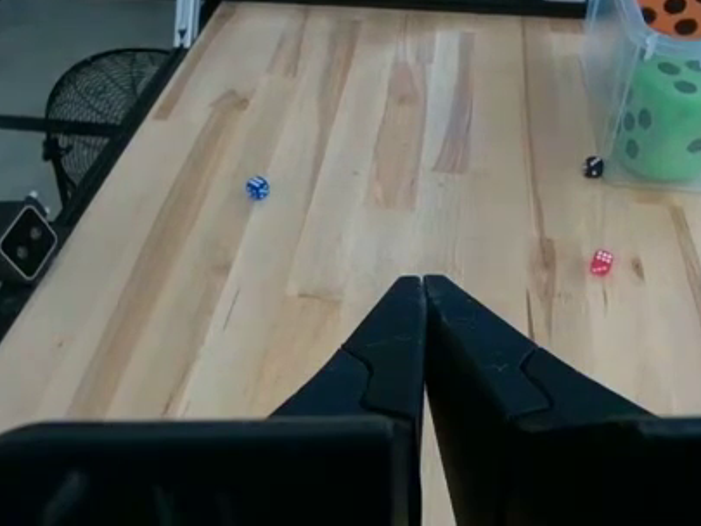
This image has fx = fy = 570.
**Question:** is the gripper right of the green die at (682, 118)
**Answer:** nope

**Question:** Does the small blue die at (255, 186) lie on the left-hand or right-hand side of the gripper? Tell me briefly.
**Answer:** From what I can see, left.

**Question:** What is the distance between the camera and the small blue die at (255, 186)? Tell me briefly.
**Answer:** About 47.5 centimetres from the camera.

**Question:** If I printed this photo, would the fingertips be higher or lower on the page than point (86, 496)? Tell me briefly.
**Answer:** In the photo, the fingertips appear higher than point (86, 496).

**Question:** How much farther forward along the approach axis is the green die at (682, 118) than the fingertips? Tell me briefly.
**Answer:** Still 31.8 centimetres.

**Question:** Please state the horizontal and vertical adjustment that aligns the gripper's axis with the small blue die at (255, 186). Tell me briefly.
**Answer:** It's 11.4 centimetres left and 9.3 centimetres down.

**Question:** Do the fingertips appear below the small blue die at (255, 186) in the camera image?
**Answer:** Yep.

